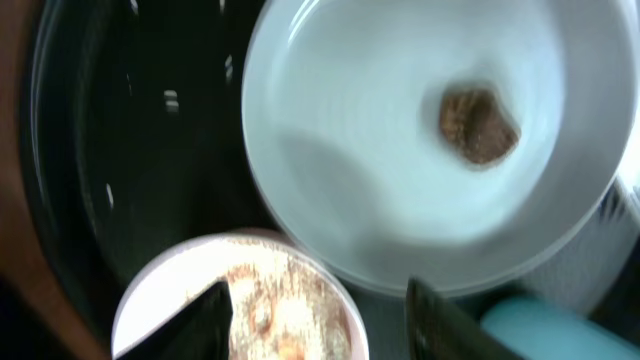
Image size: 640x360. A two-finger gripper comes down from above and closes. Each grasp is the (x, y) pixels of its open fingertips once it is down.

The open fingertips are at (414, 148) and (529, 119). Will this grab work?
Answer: Yes

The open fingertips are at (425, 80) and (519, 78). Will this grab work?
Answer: No

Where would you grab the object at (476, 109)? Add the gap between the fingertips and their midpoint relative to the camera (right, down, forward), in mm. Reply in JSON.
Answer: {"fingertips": [[420, 138], [521, 118]], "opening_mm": 52, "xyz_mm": [77, -27, 167]}

